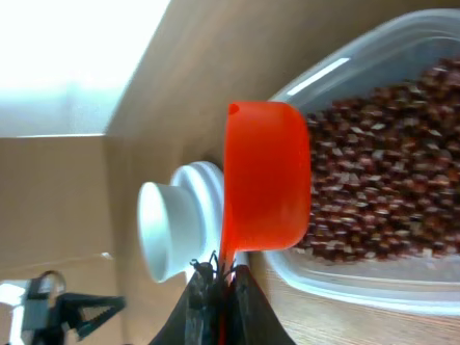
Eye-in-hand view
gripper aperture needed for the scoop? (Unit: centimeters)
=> approx. 3.2 centimeters
